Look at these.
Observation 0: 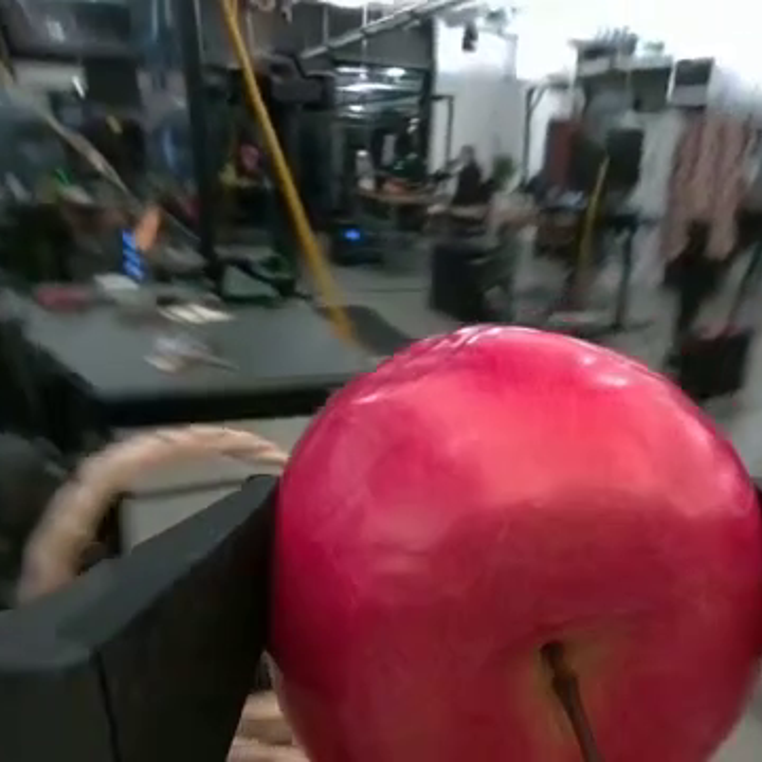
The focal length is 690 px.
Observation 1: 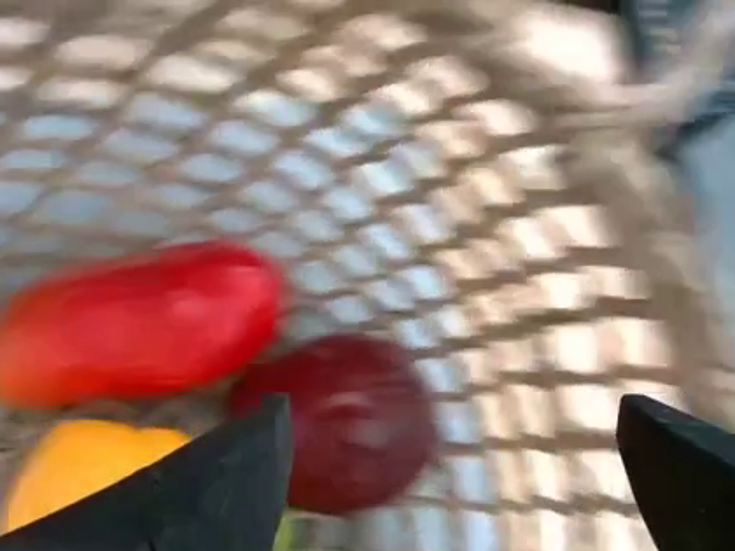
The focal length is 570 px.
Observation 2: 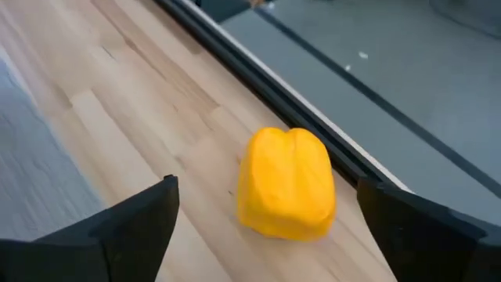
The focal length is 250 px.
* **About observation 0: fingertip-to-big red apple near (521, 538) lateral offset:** 3 mm left.
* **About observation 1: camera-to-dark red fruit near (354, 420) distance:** 223 mm.
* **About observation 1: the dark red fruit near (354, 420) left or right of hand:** Left.
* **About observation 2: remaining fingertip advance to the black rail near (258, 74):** 195 mm.
